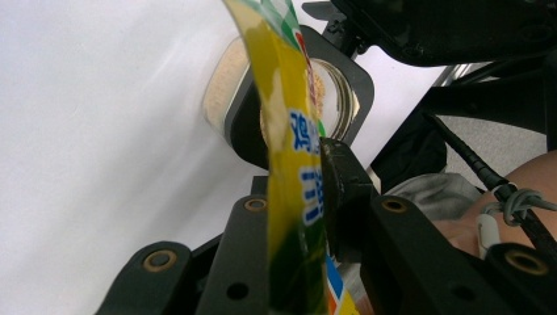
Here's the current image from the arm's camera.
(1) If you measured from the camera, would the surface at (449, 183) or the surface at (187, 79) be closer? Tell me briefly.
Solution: the surface at (187, 79)
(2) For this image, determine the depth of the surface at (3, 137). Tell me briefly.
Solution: Around 167 millimetres.
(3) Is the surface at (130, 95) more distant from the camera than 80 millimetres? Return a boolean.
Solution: True
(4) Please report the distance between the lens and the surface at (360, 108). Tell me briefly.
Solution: About 164 millimetres.
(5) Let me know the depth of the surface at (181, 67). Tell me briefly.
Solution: Estimated at 194 millimetres.
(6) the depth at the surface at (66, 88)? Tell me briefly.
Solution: Its depth is about 171 millimetres.
